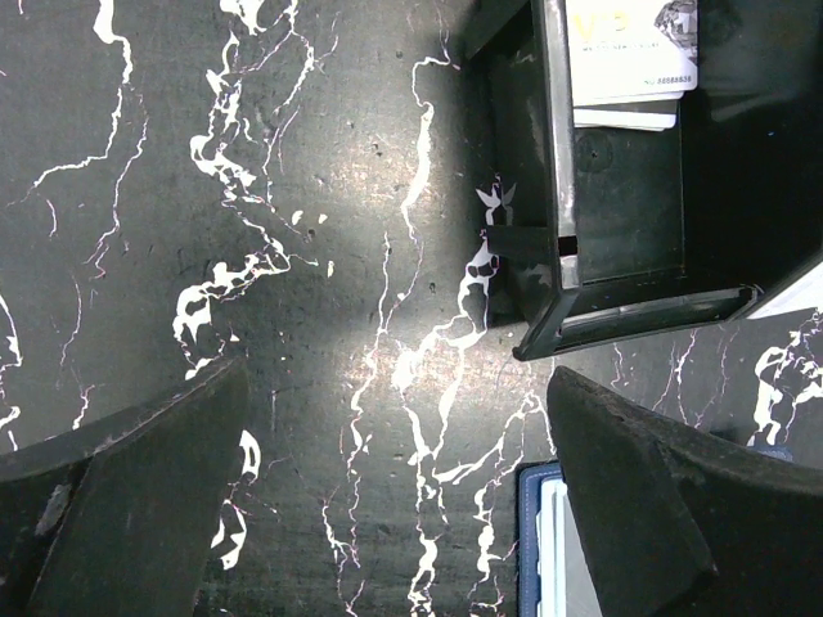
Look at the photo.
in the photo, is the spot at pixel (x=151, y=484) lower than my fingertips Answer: yes
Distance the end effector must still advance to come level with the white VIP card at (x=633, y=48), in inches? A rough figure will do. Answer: 6
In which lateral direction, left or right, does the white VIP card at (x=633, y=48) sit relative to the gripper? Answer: right
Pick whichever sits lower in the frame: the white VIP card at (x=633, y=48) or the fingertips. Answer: the fingertips
